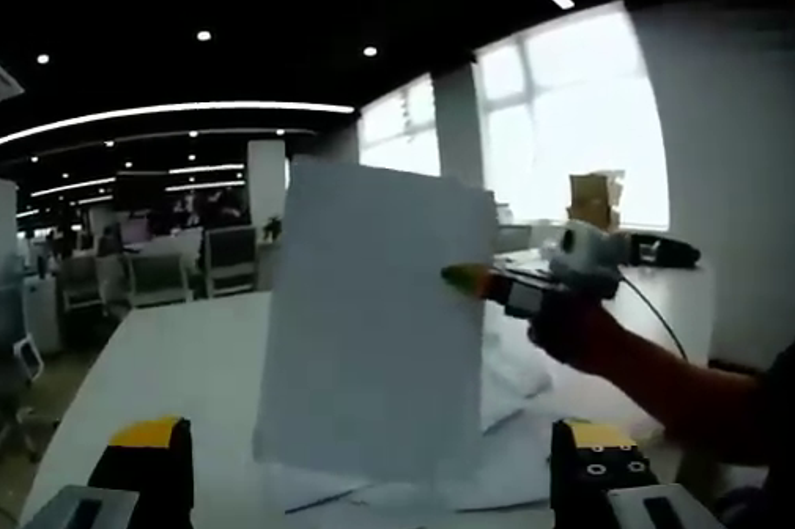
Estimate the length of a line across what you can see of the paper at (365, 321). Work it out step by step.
Real size ≈ 19.9 cm
Edges: (271, 310), (481, 335)
Apparent size = sqrt((481 - 271)^2 + (335 - 310)^2) = 211 px
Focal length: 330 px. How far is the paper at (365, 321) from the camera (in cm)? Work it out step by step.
Distance from the camera = focal length * real size / apparent size = 330 * 19.9 / 211 = 31.1 cm
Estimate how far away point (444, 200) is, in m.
0.312
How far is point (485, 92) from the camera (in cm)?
275.1
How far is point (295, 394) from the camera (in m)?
0.277
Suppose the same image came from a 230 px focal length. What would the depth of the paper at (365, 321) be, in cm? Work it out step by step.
Distance from the camera = focal length * real size / apparent size = 230 * 19.9 / 211 = 21.7 cm
